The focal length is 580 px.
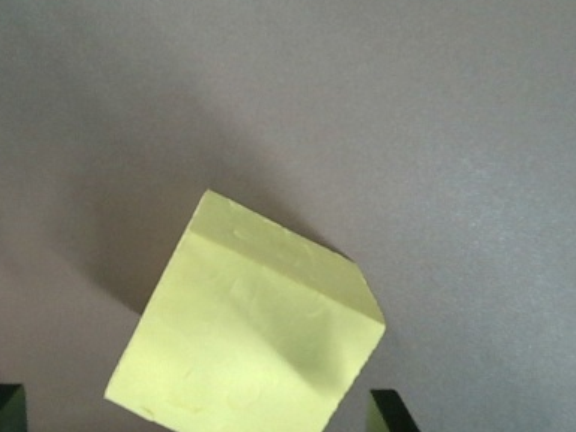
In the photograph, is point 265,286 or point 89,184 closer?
point 265,286

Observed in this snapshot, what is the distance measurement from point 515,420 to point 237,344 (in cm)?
13.8

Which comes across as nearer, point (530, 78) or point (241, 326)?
point (241, 326)

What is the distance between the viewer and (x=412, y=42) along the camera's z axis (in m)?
0.206

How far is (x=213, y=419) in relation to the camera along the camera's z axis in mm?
172

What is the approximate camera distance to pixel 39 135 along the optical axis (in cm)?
20.9

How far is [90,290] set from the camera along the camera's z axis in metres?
0.224

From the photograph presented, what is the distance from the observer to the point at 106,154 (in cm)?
21.2

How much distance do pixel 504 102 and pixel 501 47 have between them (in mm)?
19

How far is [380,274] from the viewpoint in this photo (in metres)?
0.227

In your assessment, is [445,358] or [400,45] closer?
[400,45]

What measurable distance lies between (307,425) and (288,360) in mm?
22

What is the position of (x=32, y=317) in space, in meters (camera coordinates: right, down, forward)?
(-0.103, 0.041, 0.226)

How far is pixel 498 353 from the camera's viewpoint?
0.774 feet

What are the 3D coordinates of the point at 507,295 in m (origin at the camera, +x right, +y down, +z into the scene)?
(0.083, 0.030, 0.230)

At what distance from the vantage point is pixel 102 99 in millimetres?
207

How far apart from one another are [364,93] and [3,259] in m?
0.152
